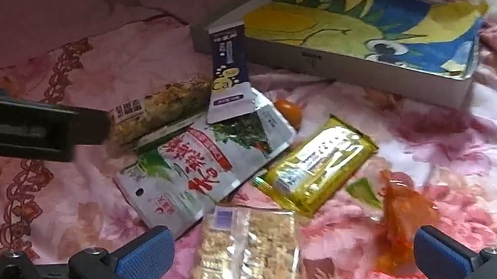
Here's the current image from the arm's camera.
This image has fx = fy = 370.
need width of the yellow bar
Around 5.5 centimeters
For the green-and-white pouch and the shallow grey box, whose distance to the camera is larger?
The shallow grey box
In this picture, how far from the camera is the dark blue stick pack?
Around 37.1 centimeters
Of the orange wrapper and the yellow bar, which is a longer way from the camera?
The yellow bar
